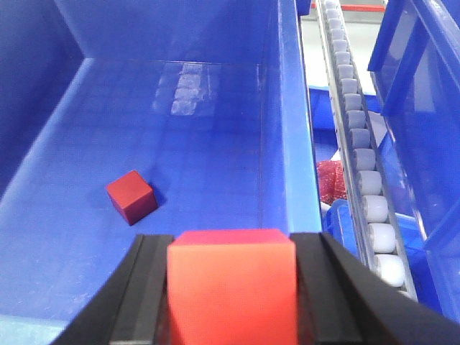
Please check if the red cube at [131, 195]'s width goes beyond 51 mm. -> No.
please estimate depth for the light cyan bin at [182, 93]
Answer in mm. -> 525
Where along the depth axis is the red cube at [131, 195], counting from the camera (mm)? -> 363
